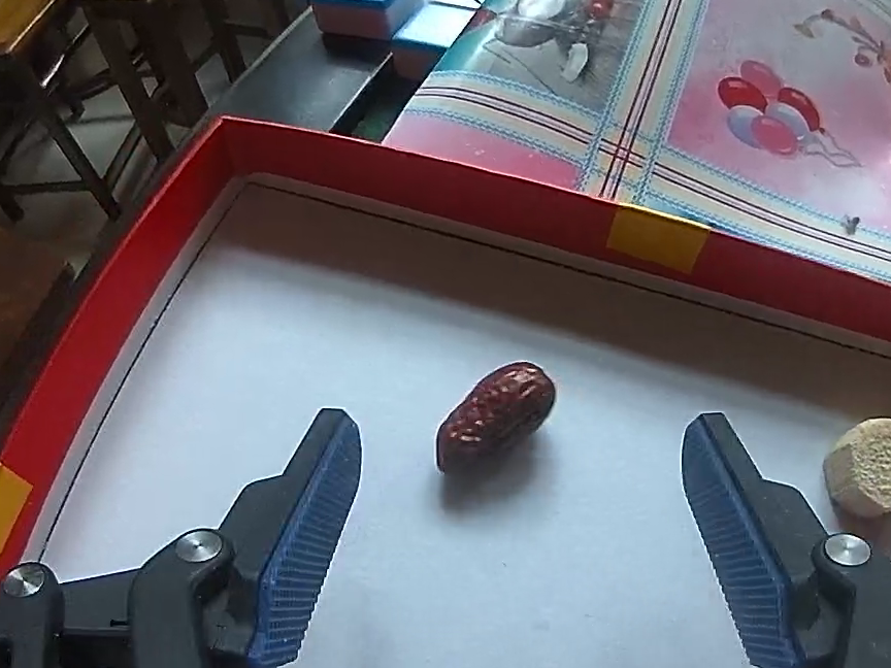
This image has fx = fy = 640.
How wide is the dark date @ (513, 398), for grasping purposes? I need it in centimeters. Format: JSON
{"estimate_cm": 1.6}
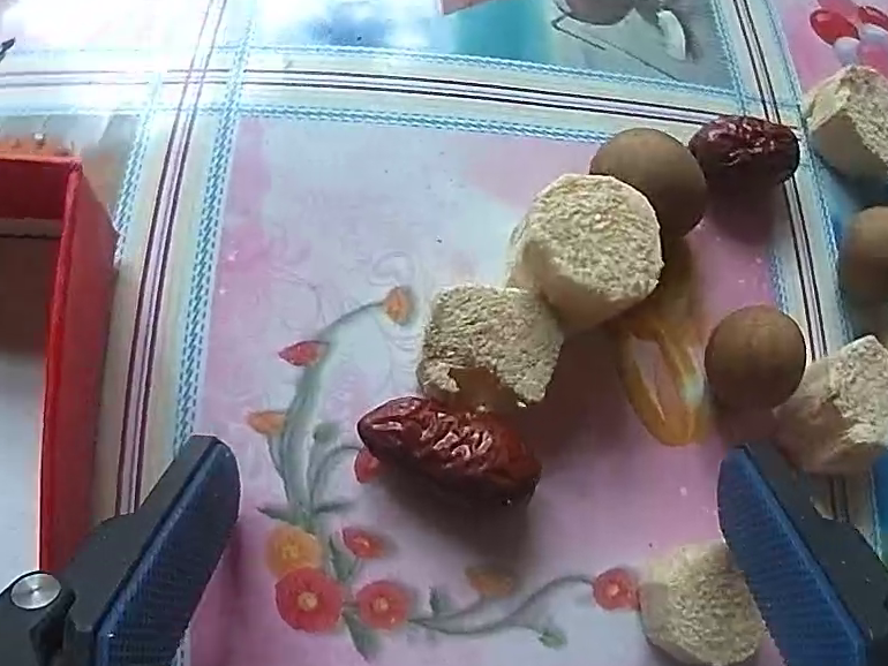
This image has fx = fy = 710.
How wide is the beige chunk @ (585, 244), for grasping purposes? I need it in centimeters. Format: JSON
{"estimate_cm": 2.6}
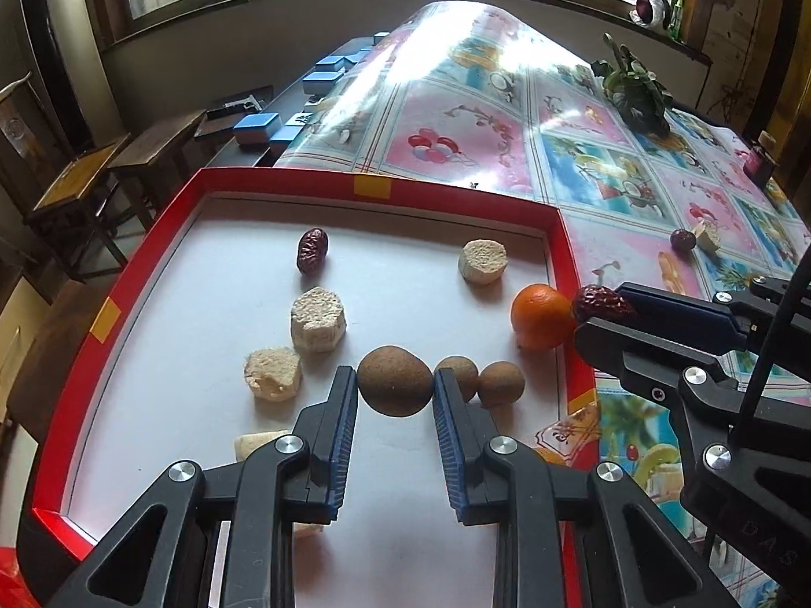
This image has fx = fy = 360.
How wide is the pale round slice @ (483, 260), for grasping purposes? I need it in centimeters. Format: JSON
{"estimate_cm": 2.8}
